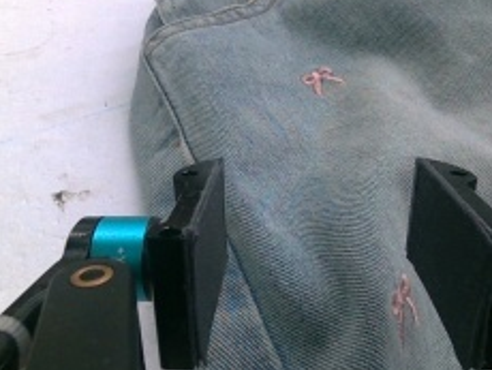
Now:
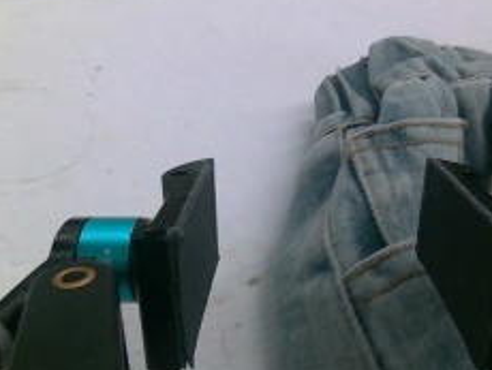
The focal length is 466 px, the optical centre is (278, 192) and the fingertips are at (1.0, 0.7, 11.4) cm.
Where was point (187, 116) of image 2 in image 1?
[120, 19]
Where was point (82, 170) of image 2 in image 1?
[49, 48]
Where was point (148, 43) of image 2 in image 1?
out of view
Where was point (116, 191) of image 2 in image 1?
[74, 59]
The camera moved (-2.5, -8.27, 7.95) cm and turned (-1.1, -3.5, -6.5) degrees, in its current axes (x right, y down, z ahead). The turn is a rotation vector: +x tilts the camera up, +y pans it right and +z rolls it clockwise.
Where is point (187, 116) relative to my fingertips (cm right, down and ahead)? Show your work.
Same point in image 1: (120, 19)
Lens distortion: small
Corrected for the turn = (120, 19) rotated by (1.1, 3.5, 6.5) degrees = (171, -3)
Shift in y = -3 - 116 = -119 px
Pixels from centre = -3 - 192 = -195 px
Depth = (focal length * move down - pixels from centre * move ahead) / shift = (466 * (-8.27) - (-195) * 7.95) / (-119) = (-3853.82 - (-1550.25)) / (-119) = -2303.57 / (-119) = 19.4 cm
Right of the camera = (x - centre x) * depth / focal length = (187 - 278) * 19.4 / 466 = -3.8 cm
Down from the camera = (y - centre y) * depth / focal length = (116 - 192) * 19.4 / 466 = -3.2 cm
From the fingertips = (right, down, depth) - fingertips = (-3.8, -3.2, 19.4) - (1.0, 0.7, 11.4) = (-4.8, -3.9, 8.0) cm
Between the fingers? no
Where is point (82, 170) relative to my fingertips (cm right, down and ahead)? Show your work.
Same point in image 1: (49, 48)
Lens distortion: small
Corrected for the turn = (49, 48) rotated by (1.1, 3.5, 6.5) degrees = (100, 19)
Shift in y = 19 - 170 = -151 px
Pixels from centre = 19 - 192 = -173 px
Depth = (focal length * move down - pixels from centre * move ahead) / shift = (466 * (-8.27) - (-173) * 7.95) / (-151) = (-3853.82 - (-1375.35)) / (-151) = -2478.47 / (-151) = 16.4 cm
Right of the camera = (x - centre x) * depth / focal length = (82 - 278) * 16.4 / 466 = -6.9 cm
Down from the camera = (y - centre y) * depth / focal length = (170 - 192) * 16.4 / 466 = -0.8 cm
From the fingertips = (right, down, depth) - fingertips = (-6.9, -0.8, 16.4) - (1.0, 0.7, 11.4) = (-7.9, -1.5, 5.0) cm
Between the fingers? no
